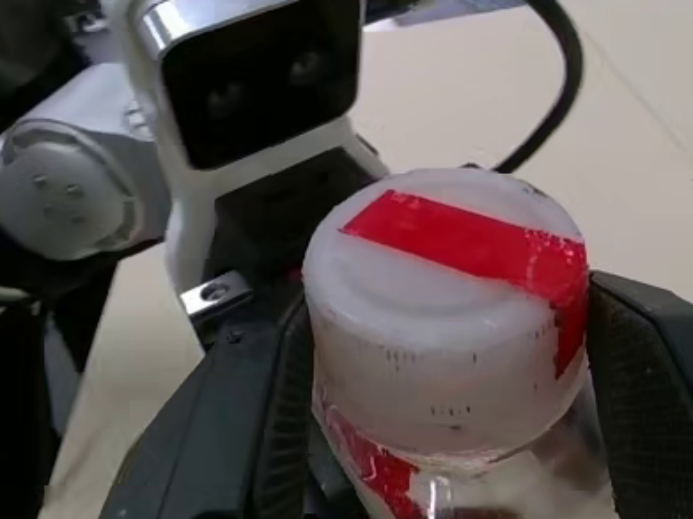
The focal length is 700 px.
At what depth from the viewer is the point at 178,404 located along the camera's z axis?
73 mm

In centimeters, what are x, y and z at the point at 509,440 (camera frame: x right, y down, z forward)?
(2.2, 2.4, 9.4)

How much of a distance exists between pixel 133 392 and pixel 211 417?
32.7 centimetres

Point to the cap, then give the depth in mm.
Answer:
(445, 284), 90 mm

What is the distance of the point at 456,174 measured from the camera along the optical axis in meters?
0.11

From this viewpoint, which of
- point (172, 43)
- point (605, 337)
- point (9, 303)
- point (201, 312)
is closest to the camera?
point (605, 337)

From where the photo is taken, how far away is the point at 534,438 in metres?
0.10

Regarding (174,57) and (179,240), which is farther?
(179,240)

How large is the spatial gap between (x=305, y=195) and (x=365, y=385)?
85 mm

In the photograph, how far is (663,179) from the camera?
1.413 feet

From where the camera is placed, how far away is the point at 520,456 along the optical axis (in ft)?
0.32

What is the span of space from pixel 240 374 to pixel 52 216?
0.20 meters

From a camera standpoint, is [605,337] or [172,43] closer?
[605,337]

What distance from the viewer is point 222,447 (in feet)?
0.22

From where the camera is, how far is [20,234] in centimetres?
25.7

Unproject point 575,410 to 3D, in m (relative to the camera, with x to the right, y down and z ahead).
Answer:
(0.032, 0.021, 0.098)

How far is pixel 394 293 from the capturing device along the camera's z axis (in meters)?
0.09

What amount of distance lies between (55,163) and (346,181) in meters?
0.11
